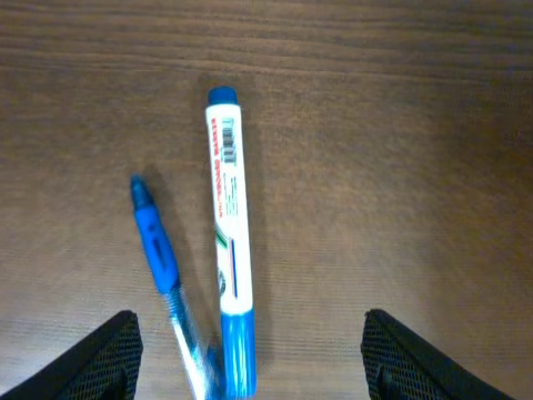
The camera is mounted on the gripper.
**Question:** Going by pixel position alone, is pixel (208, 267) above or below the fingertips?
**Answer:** above

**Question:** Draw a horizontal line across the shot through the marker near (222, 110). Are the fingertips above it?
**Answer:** no

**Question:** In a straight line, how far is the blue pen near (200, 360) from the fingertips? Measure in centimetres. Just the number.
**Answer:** 9.0

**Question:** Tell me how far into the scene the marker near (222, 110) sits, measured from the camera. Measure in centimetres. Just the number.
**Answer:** 16.1

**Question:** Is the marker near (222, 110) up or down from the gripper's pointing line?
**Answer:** up

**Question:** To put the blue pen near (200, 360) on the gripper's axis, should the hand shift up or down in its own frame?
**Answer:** down

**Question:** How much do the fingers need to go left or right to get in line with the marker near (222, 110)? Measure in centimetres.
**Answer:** left by 1.4

